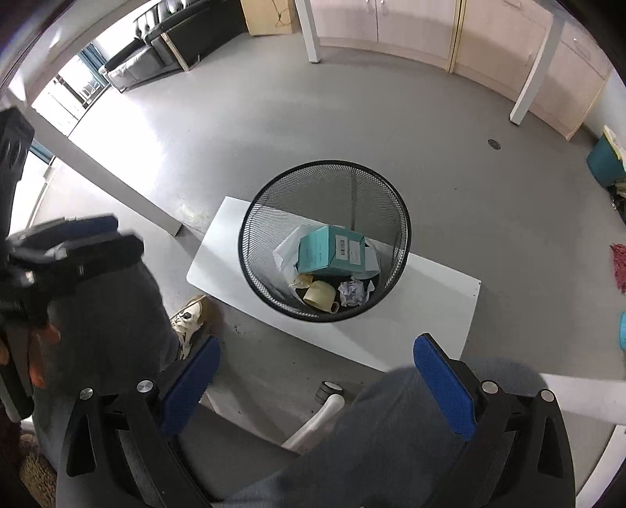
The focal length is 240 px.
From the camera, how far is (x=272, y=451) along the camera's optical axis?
21.3 cm

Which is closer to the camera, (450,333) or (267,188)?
(267,188)

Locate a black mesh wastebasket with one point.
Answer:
(403, 219)

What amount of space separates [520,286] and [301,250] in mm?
645

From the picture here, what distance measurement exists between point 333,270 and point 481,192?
0.566m

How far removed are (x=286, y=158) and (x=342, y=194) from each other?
0.405 meters

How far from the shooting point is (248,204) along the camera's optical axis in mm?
698

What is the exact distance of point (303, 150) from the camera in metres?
0.736

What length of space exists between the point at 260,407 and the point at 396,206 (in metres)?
0.570

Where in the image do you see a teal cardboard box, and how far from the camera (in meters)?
(331,250), 0.464 meters

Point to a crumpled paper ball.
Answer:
[352, 293]

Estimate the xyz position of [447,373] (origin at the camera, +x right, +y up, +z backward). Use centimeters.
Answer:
(5.2, -4.1, -7.9)

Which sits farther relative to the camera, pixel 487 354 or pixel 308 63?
pixel 308 63

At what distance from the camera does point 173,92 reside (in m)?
1.115

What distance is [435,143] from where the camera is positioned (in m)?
0.675

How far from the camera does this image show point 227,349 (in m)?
0.604

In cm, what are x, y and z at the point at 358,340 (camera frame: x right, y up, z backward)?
(10.4, -17.0, -55.5)

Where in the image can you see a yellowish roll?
[319,293]

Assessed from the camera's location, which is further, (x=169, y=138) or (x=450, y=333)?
(x=169, y=138)

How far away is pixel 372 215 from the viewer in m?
0.468

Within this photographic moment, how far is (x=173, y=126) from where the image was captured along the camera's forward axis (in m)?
0.953
